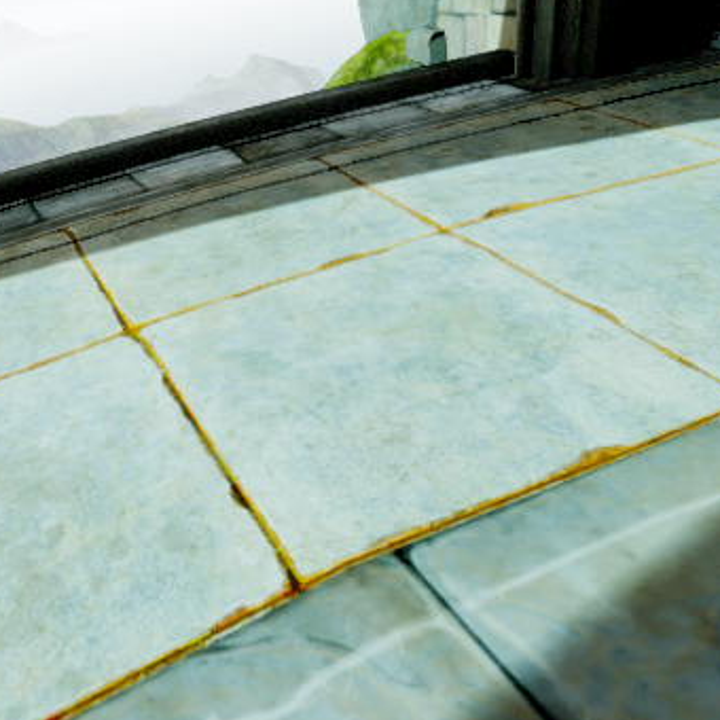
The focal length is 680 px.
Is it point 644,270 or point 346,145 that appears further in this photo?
point 346,145

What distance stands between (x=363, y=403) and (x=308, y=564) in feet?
1.21

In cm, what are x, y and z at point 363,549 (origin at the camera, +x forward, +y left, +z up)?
(86, 0, -25)

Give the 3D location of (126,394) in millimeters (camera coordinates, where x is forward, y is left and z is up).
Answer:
(1278, 462, -70)

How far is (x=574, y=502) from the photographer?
902mm

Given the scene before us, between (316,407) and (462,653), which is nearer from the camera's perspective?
(462,653)

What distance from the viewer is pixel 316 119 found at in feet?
10.9

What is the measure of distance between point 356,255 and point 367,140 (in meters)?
1.21

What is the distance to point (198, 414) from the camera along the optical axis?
1187 millimetres

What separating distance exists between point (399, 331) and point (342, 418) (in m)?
0.30

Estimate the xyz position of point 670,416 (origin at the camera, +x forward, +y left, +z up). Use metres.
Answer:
(1.04, -0.44, -0.09)

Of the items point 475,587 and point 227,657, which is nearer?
point 227,657

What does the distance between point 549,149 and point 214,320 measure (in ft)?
4.41

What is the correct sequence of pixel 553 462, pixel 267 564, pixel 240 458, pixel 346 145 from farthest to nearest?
pixel 346 145 > pixel 240 458 > pixel 553 462 > pixel 267 564

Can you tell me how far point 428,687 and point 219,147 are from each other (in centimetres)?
289

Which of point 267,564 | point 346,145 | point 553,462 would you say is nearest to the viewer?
point 267,564

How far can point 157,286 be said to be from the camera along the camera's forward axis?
1.75 m

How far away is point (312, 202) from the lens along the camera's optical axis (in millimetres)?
2200

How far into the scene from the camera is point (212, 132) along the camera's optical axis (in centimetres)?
316

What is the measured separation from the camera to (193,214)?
7.46ft

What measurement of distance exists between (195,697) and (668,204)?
1578 mm

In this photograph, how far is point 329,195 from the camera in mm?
2233

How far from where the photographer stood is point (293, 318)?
1.48 m
